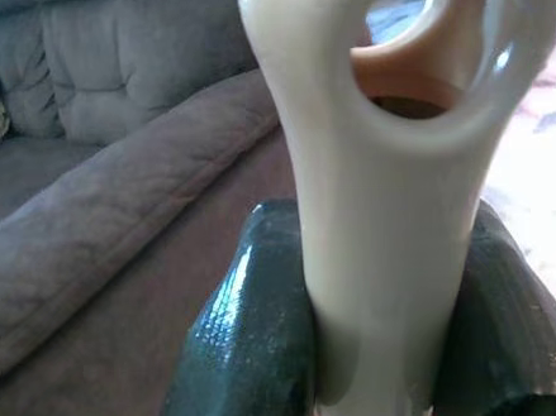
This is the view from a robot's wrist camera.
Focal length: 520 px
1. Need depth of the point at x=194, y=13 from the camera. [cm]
about 85.1 centimetres
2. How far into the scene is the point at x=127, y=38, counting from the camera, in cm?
about 97.4 centimetres
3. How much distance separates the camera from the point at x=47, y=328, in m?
about 0.611 metres
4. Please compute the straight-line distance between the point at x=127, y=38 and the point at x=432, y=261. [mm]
about 1013 millimetres
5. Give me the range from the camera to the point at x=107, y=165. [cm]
about 77.0 centimetres
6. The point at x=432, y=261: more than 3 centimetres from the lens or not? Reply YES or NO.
YES
